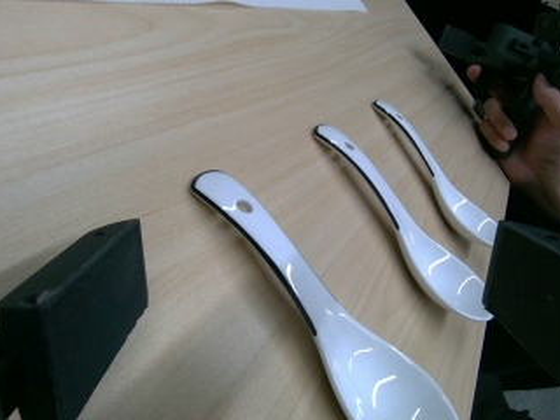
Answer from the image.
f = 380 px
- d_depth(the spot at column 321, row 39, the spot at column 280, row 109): 72 mm.
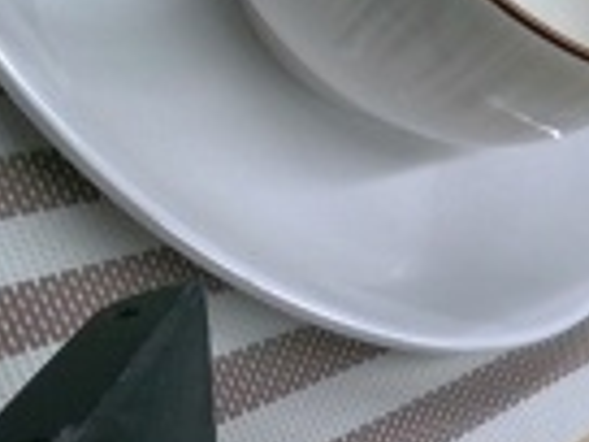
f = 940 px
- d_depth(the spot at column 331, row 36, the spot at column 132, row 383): 87 mm.
